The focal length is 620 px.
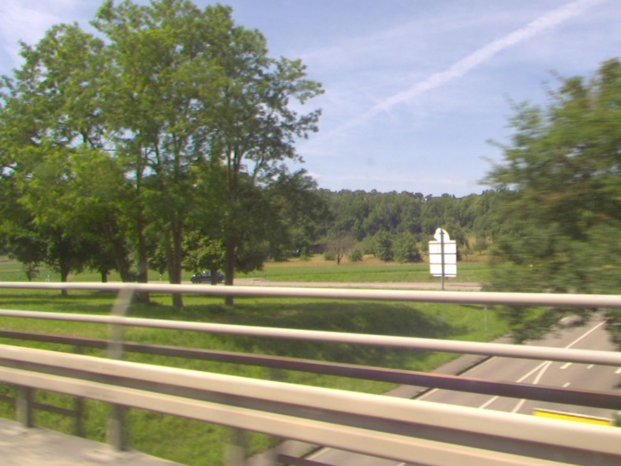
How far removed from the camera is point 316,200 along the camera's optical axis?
115 feet

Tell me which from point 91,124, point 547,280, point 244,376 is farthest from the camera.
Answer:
point 91,124

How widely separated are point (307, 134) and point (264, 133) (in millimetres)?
6061

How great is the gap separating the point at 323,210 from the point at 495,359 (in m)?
12.6

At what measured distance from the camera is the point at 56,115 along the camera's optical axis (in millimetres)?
35329

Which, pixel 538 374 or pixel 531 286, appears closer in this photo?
pixel 531 286

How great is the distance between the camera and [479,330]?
1552 inches

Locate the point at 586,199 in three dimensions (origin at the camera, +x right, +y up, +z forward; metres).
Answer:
(5.81, 0.70, 12.25)

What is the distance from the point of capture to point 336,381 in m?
28.5

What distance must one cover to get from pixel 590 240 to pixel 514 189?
2.07m

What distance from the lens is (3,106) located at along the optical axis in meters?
33.0

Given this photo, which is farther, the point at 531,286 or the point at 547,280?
the point at 531,286

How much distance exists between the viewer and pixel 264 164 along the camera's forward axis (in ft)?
123

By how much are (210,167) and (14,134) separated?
28.7 feet

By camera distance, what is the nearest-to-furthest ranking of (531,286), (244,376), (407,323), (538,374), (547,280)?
(547,280), (531,286), (244,376), (538,374), (407,323)

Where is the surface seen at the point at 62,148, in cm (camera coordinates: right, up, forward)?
(-1258, 417, 3508)

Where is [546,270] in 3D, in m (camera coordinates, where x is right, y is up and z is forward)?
(5.50, -0.82, 13.71)

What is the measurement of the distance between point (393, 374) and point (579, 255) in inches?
773

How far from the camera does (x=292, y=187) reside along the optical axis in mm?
34128

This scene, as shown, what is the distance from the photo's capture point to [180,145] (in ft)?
107

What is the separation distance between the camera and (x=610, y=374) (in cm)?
2706

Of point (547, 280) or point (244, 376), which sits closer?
point (547, 280)

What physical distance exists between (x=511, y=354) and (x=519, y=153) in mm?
24125
